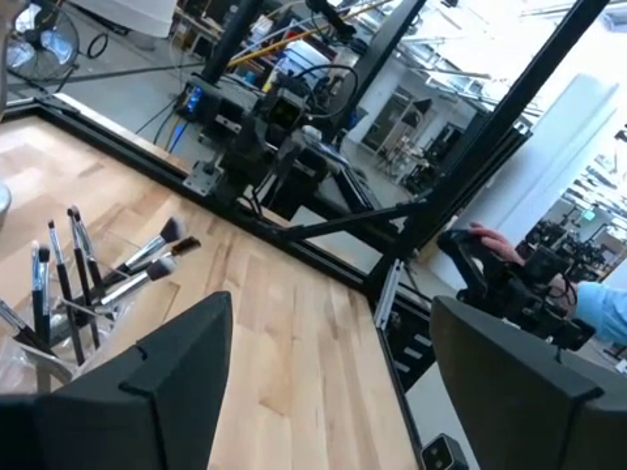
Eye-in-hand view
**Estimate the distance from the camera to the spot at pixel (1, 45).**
The depth of the spot at pixel (1, 45) is 36.9 centimeters.

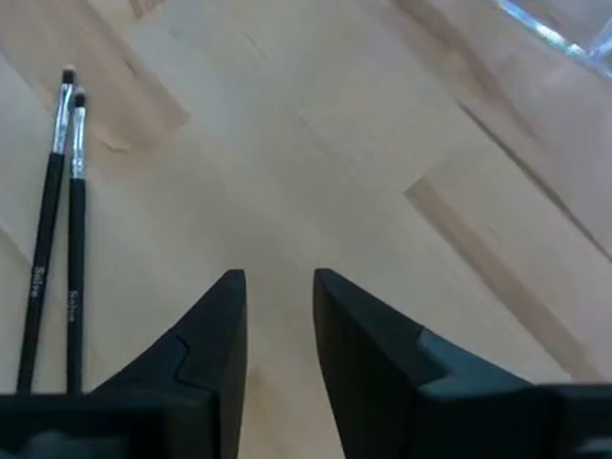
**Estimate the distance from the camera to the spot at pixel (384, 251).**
The depth of the spot at pixel (384, 251) is 19.1 centimeters.

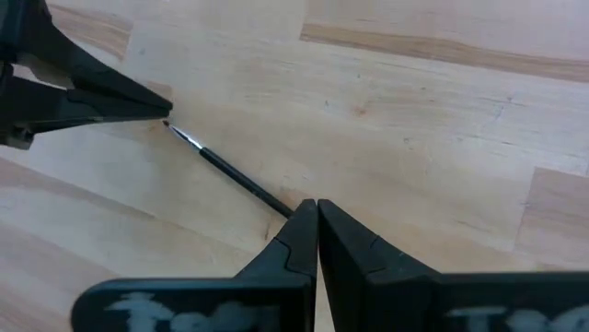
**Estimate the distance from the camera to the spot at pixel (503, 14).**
The depth of the spot at pixel (503, 14) is 15.2 centimeters.

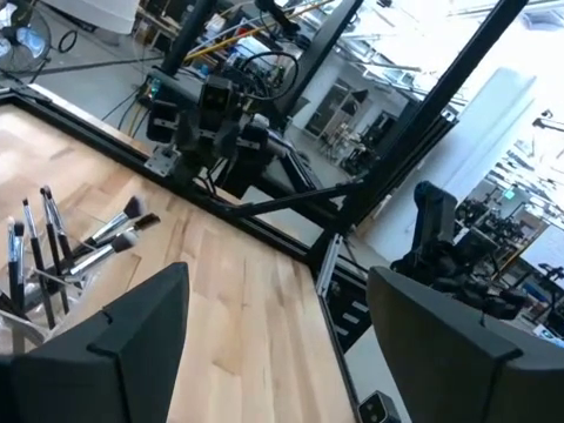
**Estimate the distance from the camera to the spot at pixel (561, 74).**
The depth of the spot at pixel (561, 74) is 401.6 centimeters.

